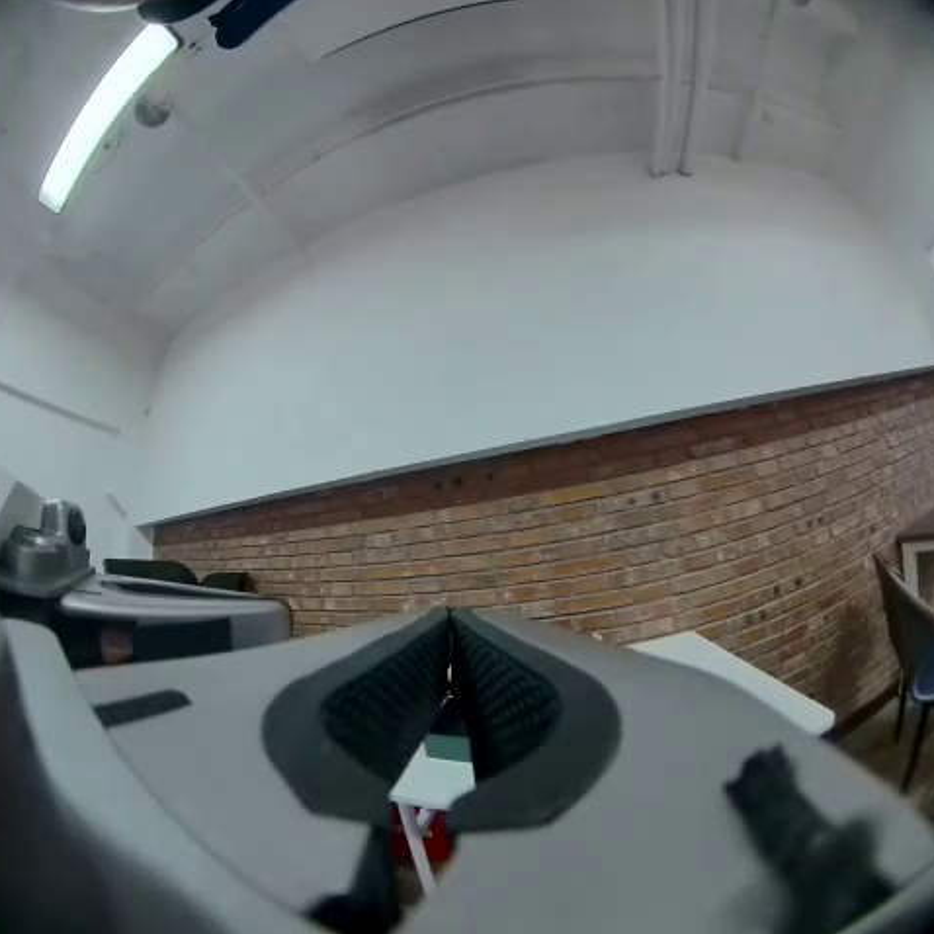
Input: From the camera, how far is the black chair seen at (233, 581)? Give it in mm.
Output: Looks like 1156 millimeters.
